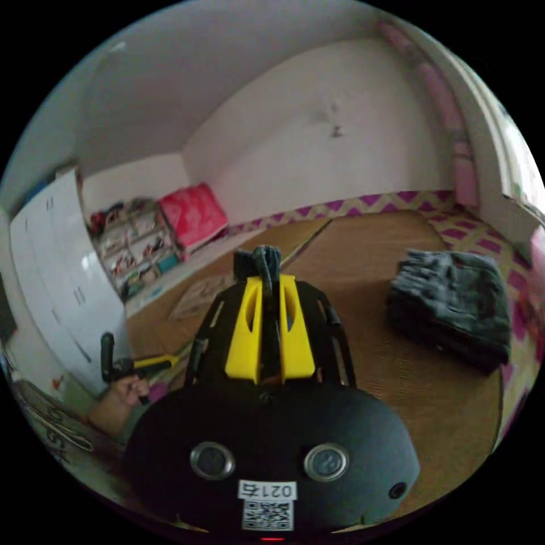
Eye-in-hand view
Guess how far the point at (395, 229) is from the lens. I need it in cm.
103.8cm

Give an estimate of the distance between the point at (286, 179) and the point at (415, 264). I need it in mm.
2102mm

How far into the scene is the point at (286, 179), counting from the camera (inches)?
79.4in

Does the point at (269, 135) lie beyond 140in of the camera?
no

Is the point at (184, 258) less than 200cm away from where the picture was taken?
no

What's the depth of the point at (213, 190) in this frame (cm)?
281.0cm

